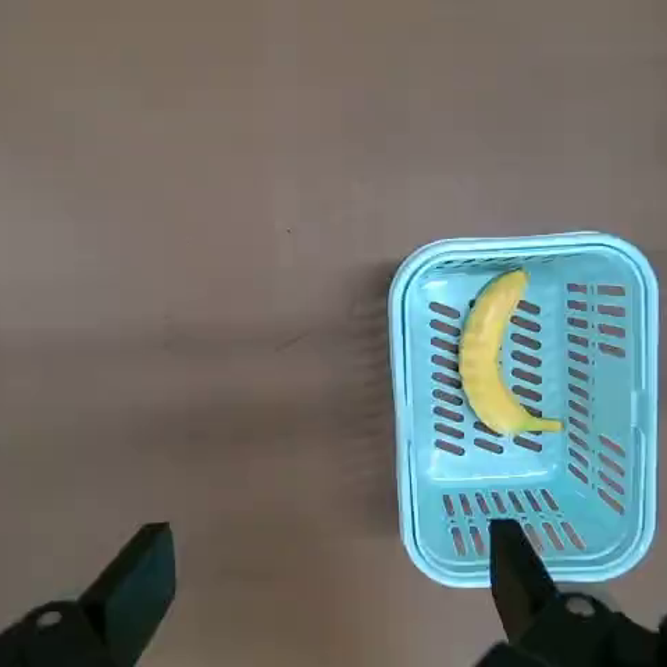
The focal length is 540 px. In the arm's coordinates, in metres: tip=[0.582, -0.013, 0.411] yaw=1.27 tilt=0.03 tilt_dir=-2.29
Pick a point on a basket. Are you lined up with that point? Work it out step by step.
Basket: pixel (578, 357)
Where the gripper would land: (368, 348)
Error right in the image ≈ 0.201 m
Error up in the image ≈ -0.007 m
Image right, in the arm's axes = (cos(yaw), sin(yaw)) = (cos(1.27), sin(1.27)) = (0.296, 0.955)
Image up, in the arm's axes = (-sin(yaw), cos(yaw)) = (-0.955, 0.296)
Move = error right · image right + error up · image up = 0.201 · (0.296, 0.955) + (-0.007) · (-0.955, 0.296) = (0.066, 0.190) m
Target = tip + move = (0.582, -0.013) + (0.066, 0.190) = (0.648, 0.177) m
Length of the move = √(0.066² + 0.190²) = 0.201 m
Lined up (within 0.02 m)? 0.201 ≥ 0.02, so no
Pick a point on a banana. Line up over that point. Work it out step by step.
Banana: pixel (495, 403)
Where the gripper would land: (368, 348)
Error right in the image ≈ 0.125 m
Error up in the image ≈ -0.052 m
Image right, in the arm's axes = (cos(yaw), sin(yaw)) = (cos(1.27), sin(1.27)) = (0.296, 0.955)
Image up, in the arm's axes = (-sin(yaw), cos(yaw)) = (-0.955, 0.296)
Move = error right · image right + error up · image up = 0.125 · (0.296, 0.955) + (-0.052) · (-0.955, 0.296) = (0.087, 0.104) m
Target = tip + move = (0.582, -0.013) + (0.087, 0.104) = (0.669, 0.091) m
Length of the move = √(0.087² + 0.104²) = 0.136 m
Lined up to begin with (within 0.02 m)? 0.136 ≥ 0.02, so no
